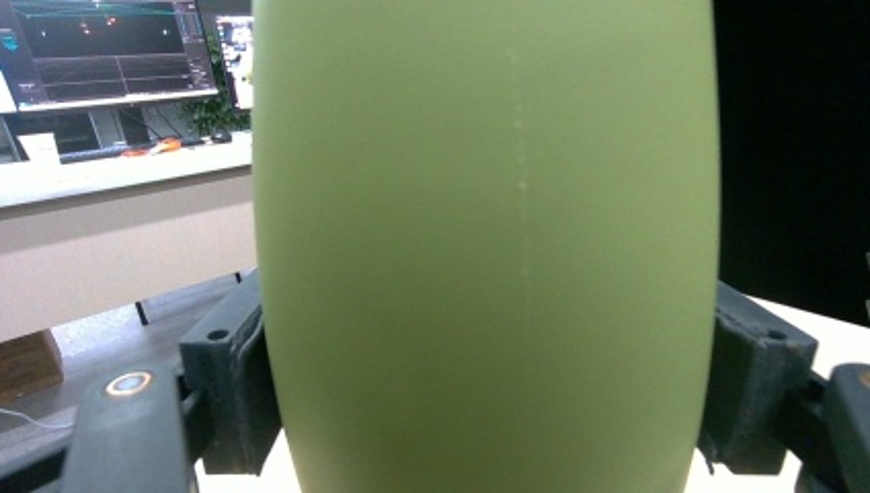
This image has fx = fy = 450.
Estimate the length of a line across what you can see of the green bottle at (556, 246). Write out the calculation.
Physical size ≈ 6.2 cm
Edges: (259, 246), (717, 246)
Size in pixels = 717 − 259 = 458 px
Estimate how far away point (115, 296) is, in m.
1.34
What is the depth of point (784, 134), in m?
0.83
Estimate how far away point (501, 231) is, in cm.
5.1
